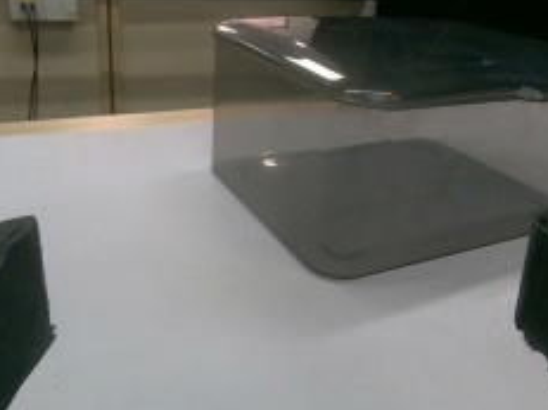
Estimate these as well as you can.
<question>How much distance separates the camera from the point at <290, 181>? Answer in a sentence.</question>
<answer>Relative to the camera, the point at <290, 181> sits at a depth of 28 centimeters.</answer>
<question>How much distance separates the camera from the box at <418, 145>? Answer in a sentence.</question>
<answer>Relative to the camera, the box at <418, 145> sits at a depth of 25 centimeters.</answer>
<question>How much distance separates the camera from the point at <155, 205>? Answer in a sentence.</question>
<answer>Relative to the camera, the point at <155, 205> sits at a depth of 32 centimeters.</answer>
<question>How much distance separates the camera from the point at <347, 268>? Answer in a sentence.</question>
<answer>Relative to the camera, the point at <347, 268> sits at a depth of 27 centimeters.</answer>
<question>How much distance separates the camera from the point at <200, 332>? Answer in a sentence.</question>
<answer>Relative to the camera, the point at <200, 332> sits at a depth of 23 centimeters.</answer>
